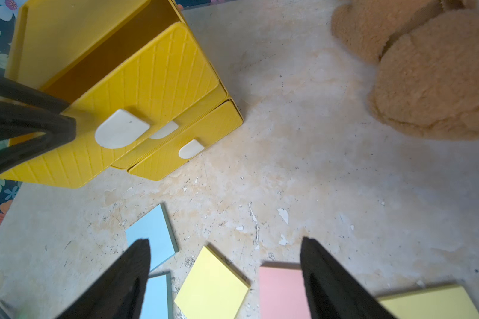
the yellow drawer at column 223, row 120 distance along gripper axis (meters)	0.216
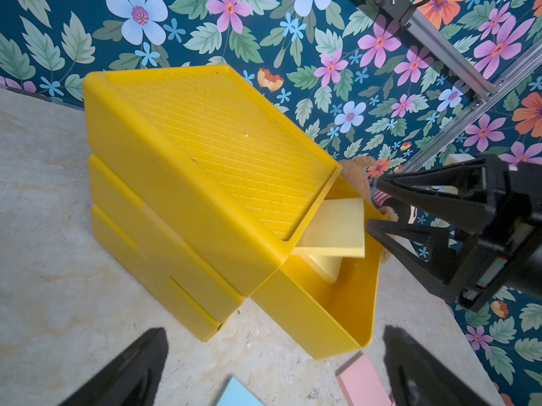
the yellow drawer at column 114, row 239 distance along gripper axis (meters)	0.171
